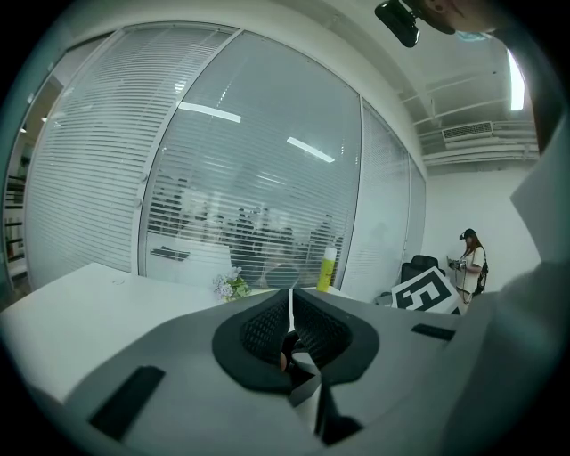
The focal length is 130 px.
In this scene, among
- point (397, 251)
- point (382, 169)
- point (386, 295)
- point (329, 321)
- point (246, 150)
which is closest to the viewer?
point (329, 321)

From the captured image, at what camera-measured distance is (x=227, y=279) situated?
435 mm

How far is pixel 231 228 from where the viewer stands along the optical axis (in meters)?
0.52

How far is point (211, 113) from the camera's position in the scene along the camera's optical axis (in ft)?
1.42

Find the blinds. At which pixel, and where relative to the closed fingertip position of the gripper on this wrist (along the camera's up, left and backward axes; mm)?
(249,161), offset (328, 162, -421)

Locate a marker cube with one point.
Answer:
[429,293]

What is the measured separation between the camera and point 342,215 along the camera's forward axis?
778mm

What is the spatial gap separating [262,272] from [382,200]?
3.595 feet

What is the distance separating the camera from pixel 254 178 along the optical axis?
54.5 centimetres

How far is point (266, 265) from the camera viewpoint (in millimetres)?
600

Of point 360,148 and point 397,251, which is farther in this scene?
point 397,251

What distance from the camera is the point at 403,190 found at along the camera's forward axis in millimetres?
1215

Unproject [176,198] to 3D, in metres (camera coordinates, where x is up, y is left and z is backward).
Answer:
(0.105, 0.413, -0.421)

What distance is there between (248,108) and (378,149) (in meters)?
1.10

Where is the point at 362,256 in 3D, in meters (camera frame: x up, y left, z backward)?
(-0.226, -0.572, -0.911)

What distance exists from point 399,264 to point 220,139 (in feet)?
6.55

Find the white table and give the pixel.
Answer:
[80,302]

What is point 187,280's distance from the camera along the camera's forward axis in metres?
0.45

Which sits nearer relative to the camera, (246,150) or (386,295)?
(246,150)

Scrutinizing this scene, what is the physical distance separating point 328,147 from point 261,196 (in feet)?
1.65

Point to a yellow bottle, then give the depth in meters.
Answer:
[327, 269], 0.590 meters
